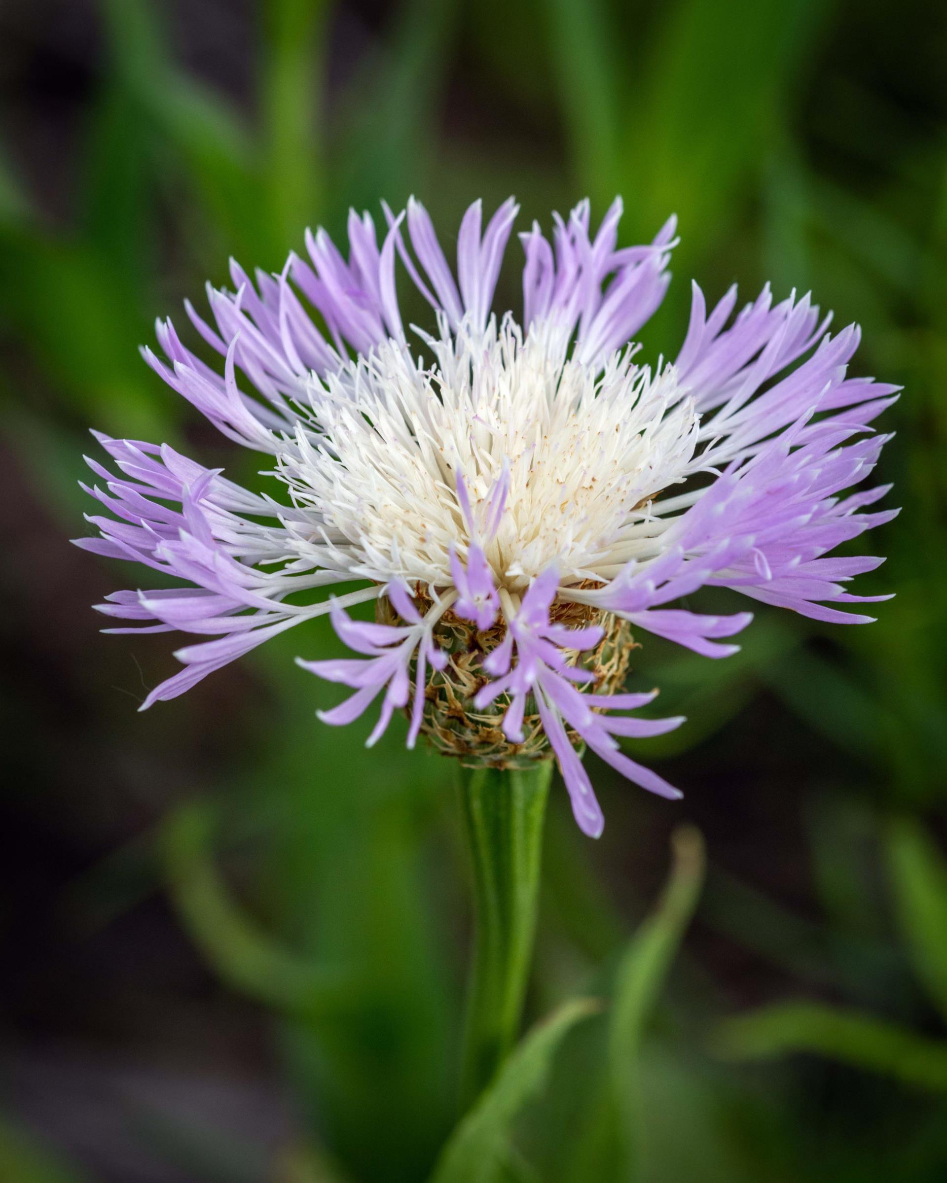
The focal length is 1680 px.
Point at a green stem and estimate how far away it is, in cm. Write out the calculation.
Pixel: (501, 909)
Endpoints: (465, 1107), (510, 769)
Span in the image = √((510 − 465)² + (1107 − 769)²) = 341 px
Actual span ≈ 3.3 cm
Distance = focal length × actual span / span in the image = 1680 × 3.3 / 341 = 16.3 cm
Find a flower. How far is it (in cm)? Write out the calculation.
Pixel: (498, 484)
Endpoints: (96, 496), (871, 466)
Span in the image = √((871 − 96)² + (496 − 466)²) = 776 px
Actual span ≈ 7.5 cm
Distance = focal length × actual span / span in the image = 1680 × 7.5 / 776 = 16.2 cm
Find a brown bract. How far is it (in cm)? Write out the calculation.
Pixel: (470, 677)
Endpoints: (409, 713), (636, 646)
Span in the image = √((636 − 409)² + (713 − 646)²) = 237 px
Actual span ≈ 2.2 cm
Distance = focal length × actual span / span in the image = 1680 × 2.2 / 237 = 15.6 cm
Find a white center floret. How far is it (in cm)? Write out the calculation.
Pixel: (484, 436)
Endpoints: (278, 472), (694, 444)
Span in the image = √((694 − 278)² + (472 − 444)²) = 417 px
Actual span ≈ 4.1 cm
Distance = focal length × actual span / span in the image = 1680 × 4.1 / 417 = 16.5 cm
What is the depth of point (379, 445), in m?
0.165
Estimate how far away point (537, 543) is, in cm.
15.4
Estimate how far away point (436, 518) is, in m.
0.160
